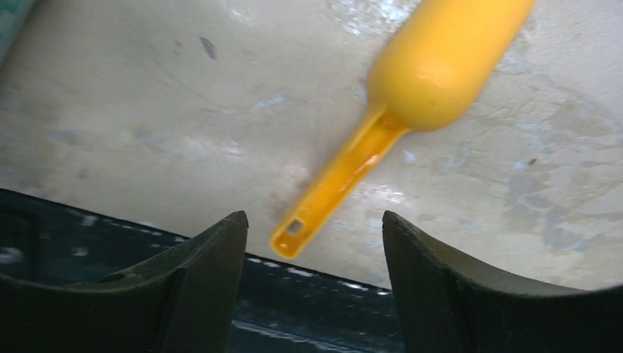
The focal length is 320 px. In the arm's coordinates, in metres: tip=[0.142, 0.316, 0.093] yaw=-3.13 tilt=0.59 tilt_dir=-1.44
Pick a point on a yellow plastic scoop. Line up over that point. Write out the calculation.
Yellow plastic scoop: pixel (433, 66)
Spot straight below the gripper: (323, 192)
Gap right in the image ≈ 0.060 m
Gap up in the image ≈ 0.079 m
Image right, in the arm's axes = (cos(yaw), sin(yaw)) = (cos(-3.13), sin(-3.13)) = (-1.000, -0.012)
Image up, in the arm's axes = (-sin(yaw), cos(yaw)) = (0.012, -1.000)
Move = gap right × image right + gap up × image up = 0.060 × (-1.000, -0.012) + 0.079 × (0.012, -1.000) = (-0.059, -0.080) m
Goal = tip + move = (0.142, 0.316) + (-0.059, -0.080) = (0.083, 0.236) m
Length of the move = √((-0.059)² + (-0.080)²) = 0.099 m
Lined up before moving (within 0.02 m)? 0.099 ≥ 0.02, so no
